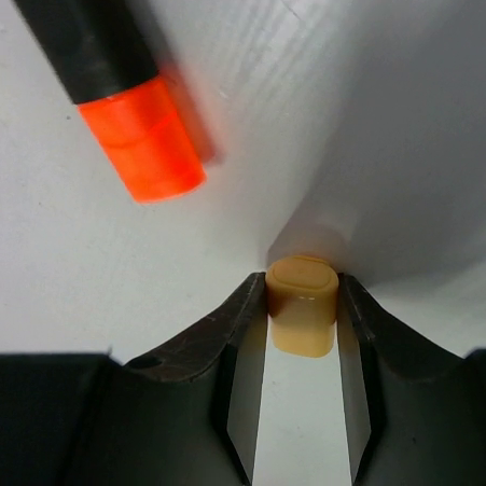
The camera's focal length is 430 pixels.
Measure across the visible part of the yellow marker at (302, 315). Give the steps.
True span ≈ 3.4 cm
Endpoints: (302, 257), (302, 355)
Span in pixels = 355 - 257 = 98 px
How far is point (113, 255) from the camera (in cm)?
17.9
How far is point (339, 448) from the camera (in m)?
0.238
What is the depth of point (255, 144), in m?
0.124
